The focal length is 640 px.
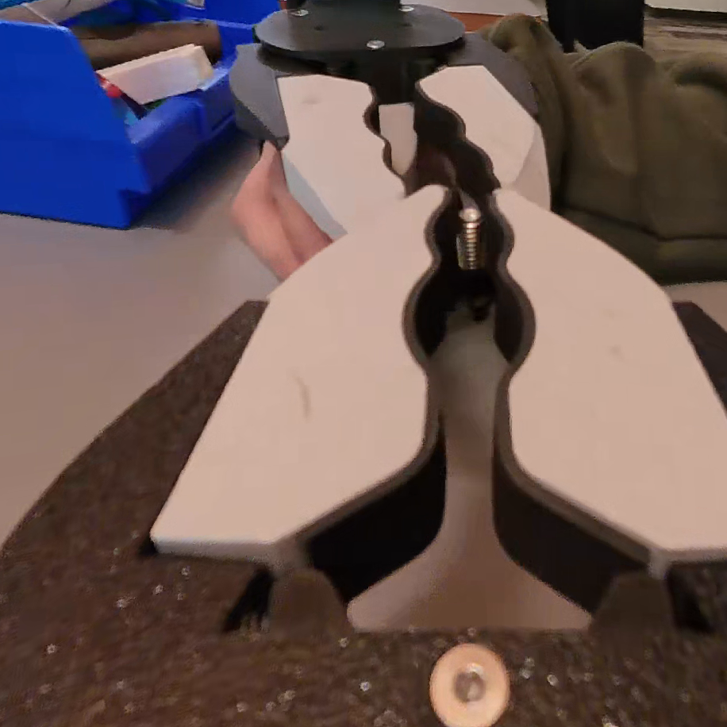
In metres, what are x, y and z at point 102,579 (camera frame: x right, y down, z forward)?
(-0.023, 0.019, 0.070)

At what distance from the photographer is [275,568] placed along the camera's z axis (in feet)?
0.225

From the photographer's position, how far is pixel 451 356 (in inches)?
10.61

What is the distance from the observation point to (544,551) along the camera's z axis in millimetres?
75

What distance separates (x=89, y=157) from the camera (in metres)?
0.307

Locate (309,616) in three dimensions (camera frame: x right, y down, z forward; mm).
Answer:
(-4, 21, 63)

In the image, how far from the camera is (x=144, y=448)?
80 millimetres

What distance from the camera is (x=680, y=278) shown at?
30.3cm

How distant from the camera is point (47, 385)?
0.862 feet

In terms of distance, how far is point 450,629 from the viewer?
191 millimetres

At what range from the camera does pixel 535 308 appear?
0.090 metres

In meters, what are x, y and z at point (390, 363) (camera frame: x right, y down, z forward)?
(0.004, -0.001, 0.086)
